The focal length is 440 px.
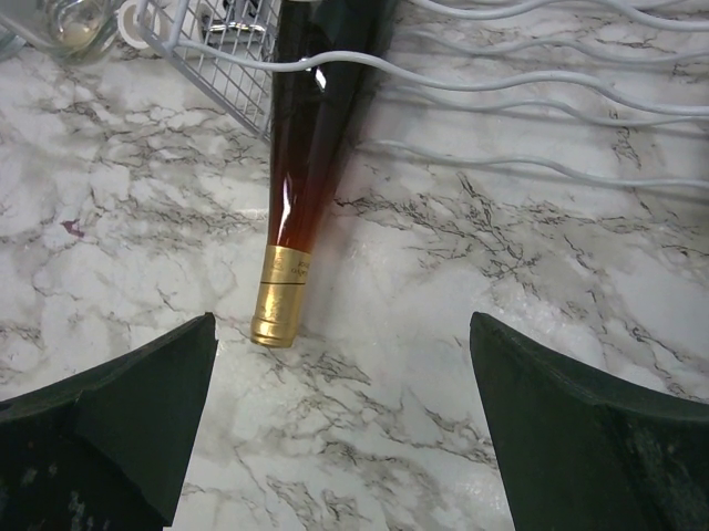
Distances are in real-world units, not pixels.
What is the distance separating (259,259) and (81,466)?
0.252 meters

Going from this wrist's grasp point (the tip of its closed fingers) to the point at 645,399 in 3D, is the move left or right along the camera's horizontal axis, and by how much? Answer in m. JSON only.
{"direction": "right", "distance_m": 0.056}

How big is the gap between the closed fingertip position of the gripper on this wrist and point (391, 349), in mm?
151

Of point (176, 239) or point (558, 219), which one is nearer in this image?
point (558, 219)

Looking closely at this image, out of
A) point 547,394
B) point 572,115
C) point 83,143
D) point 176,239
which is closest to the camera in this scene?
point 547,394

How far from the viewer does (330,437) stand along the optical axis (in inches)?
11.63

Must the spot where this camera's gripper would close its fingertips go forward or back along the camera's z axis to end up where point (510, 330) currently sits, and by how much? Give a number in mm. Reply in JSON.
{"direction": "back", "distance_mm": 24}

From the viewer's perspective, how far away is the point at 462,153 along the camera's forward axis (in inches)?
11.76

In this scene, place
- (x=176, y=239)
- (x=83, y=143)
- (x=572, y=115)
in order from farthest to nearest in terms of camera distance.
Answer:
(x=83, y=143) → (x=176, y=239) → (x=572, y=115)

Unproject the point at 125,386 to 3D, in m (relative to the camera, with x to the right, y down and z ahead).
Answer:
(-0.050, 0.025, 0.093)

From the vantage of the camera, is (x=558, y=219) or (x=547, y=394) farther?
(x=558, y=219)

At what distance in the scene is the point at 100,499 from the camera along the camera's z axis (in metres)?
0.083

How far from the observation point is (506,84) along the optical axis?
0.296 m

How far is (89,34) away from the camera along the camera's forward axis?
14.78 inches

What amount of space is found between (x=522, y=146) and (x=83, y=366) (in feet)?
1.231

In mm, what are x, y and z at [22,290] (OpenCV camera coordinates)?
(-293, 19, 374)

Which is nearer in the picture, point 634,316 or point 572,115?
point 634,316

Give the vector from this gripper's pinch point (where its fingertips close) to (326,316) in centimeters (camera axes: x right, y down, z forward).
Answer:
(-1.7, 1.5, 15.8)

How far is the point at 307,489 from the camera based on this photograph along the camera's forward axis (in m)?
0.295

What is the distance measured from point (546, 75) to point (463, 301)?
16.4 centimetres

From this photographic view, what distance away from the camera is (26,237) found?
381 mm

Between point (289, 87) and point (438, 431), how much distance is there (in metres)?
0.235

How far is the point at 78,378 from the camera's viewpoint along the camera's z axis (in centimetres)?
9.3

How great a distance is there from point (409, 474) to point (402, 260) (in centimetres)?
14.0

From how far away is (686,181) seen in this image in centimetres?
24.5

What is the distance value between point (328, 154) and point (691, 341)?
0.242m

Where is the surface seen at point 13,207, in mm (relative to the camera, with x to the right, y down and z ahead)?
(-312, -56, 389)
